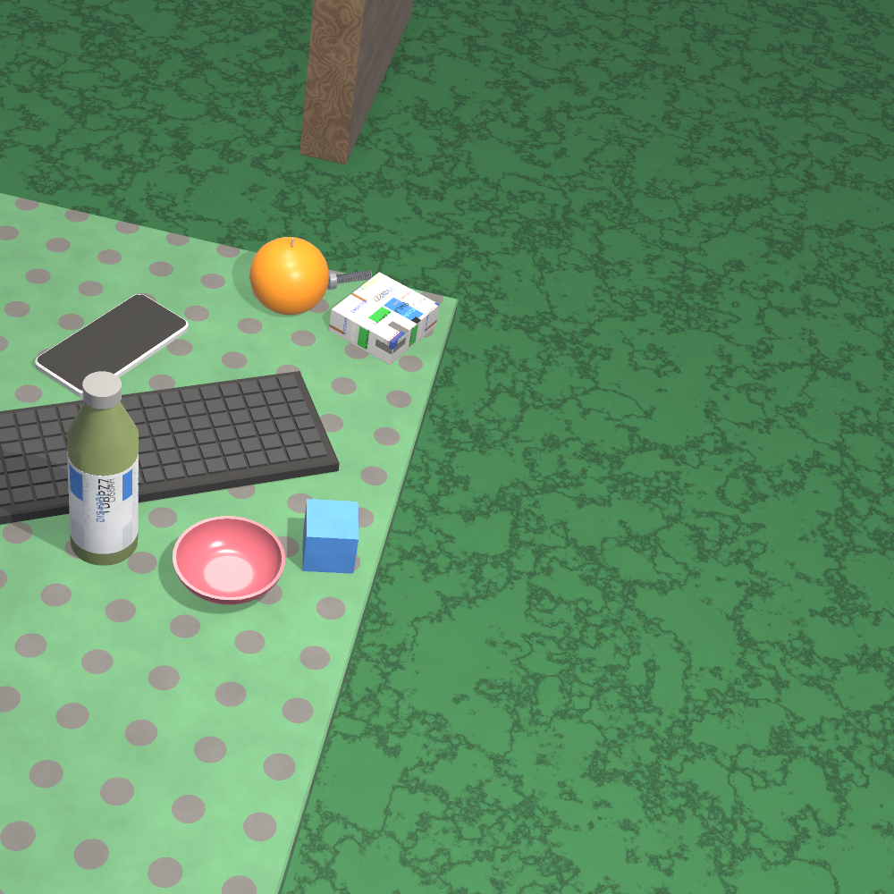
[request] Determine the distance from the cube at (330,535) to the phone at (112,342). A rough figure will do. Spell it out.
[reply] thirty-four centimetres
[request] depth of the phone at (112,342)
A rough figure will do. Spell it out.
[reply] one hundred fifty-four centimetres
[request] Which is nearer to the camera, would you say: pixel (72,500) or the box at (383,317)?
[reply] pixel (72,500)
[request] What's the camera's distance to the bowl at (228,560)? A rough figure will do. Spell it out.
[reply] one hundred thirty-seven centimetres
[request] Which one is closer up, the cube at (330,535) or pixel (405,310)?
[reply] the cube at (330,535)
